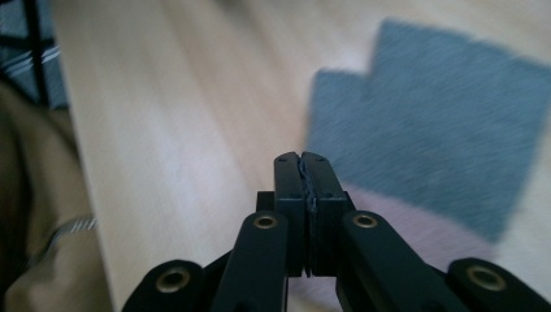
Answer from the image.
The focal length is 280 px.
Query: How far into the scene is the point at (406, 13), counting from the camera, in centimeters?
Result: about 17.5 centimeters
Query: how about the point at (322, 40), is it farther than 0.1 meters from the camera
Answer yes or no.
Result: yes
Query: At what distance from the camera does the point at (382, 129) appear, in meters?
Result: about 0.147 meters
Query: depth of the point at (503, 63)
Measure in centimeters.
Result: about 15.2 centimeters
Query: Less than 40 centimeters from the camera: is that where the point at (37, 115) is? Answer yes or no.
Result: yes
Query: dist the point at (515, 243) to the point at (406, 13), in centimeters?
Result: about 14.0 centimeters
